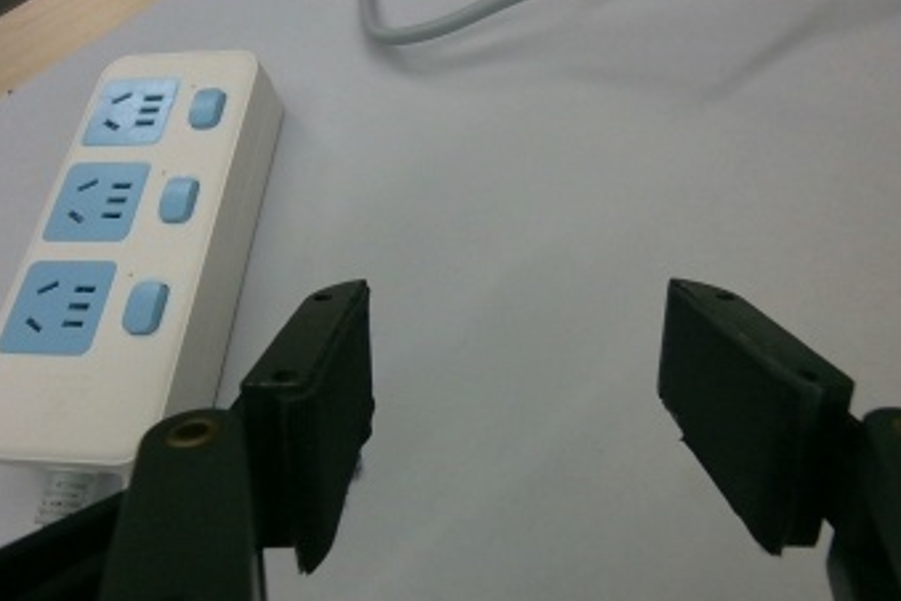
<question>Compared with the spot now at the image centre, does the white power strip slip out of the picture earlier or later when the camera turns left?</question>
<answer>later</answer>
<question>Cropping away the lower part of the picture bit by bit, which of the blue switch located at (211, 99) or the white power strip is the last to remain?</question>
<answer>the blue switch</answer>
